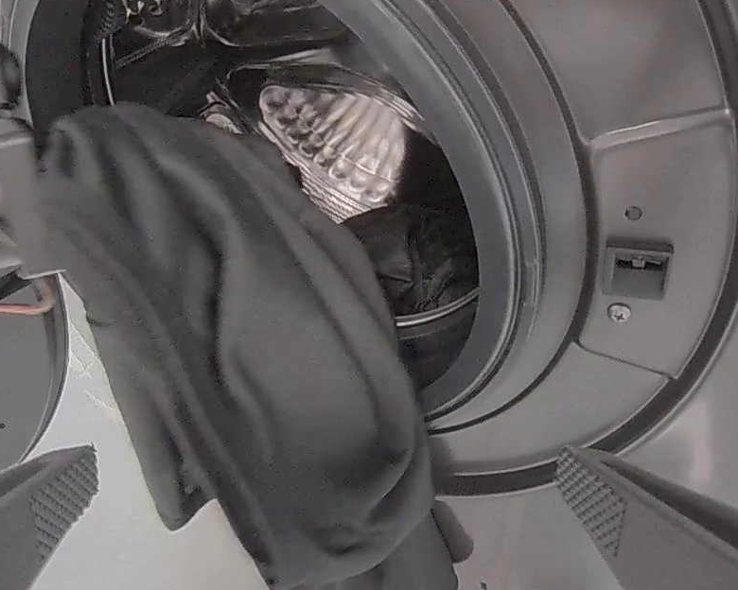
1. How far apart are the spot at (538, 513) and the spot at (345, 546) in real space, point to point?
149 mm
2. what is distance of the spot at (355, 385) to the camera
196 mm
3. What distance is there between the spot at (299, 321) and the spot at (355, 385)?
36 mm
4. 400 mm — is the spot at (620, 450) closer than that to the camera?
Yes
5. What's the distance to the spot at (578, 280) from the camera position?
170 mm
